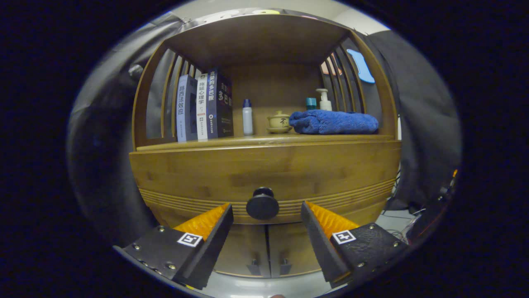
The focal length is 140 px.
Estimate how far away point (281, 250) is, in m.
0.221
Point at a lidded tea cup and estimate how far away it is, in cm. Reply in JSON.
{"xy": [278, 121], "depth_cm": 41.5}
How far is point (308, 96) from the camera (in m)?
0.510
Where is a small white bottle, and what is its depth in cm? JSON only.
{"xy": [247, 117], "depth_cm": 42.5}
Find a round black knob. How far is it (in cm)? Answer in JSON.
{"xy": [262, 203], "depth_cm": 14.8}
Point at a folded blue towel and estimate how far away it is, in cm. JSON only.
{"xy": [334, 122], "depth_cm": 21.7}
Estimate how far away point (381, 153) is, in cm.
17.5
